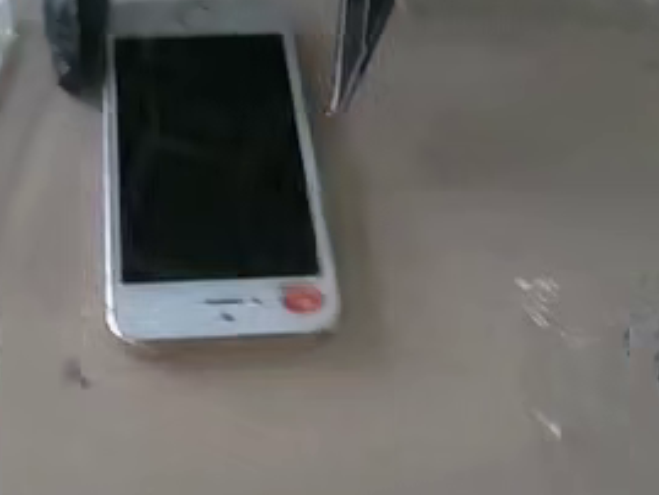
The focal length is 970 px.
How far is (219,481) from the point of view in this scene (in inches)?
8.55

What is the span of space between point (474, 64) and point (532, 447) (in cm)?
12.8

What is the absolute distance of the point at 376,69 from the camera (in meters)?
0.302

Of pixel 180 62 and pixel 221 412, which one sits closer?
pixel 221 412

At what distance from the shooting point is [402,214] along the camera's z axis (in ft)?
0.886

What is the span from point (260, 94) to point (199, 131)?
23 millimetres

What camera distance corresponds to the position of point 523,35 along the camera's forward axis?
0.317 metres

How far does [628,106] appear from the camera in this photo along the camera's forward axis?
0.993 ft

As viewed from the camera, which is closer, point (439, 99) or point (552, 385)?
point (552, 385)

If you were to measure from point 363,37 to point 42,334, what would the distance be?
4.73 inches

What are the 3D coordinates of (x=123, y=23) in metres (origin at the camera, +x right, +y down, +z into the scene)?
(-0.063, -0.069, 0.297)

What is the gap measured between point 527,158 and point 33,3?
161 mm

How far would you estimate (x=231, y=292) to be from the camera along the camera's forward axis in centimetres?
24.3

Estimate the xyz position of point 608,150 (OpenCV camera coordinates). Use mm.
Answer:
(80, -28, 291)

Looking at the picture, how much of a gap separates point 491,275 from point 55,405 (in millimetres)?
118

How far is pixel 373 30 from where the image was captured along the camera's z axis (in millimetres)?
275

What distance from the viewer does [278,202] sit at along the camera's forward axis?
0.259 meters

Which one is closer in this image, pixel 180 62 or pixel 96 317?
pixel 96 317

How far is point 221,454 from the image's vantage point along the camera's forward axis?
0.221m

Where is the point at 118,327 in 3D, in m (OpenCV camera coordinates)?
(-0.052, 0.020, 0.235)

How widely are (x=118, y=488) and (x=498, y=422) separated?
92 millimetres
